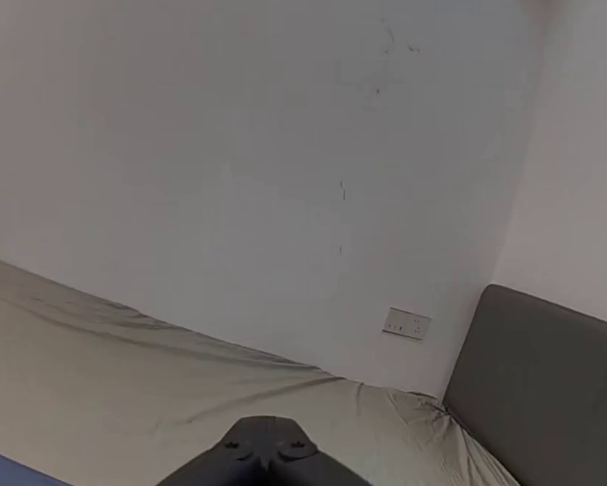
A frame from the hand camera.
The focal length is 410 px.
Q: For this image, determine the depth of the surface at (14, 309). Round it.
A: 1.0 metres.
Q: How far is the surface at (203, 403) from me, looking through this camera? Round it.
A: 1.0 metres.
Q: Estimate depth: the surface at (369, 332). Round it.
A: 1.5 metres.
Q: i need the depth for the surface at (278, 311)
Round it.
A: 1.5 metres.
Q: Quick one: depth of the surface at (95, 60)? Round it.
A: 1.3 metres.
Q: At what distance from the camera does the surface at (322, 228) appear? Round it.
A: 1.5 metres.
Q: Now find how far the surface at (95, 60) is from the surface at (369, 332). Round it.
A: 1.5 metres.
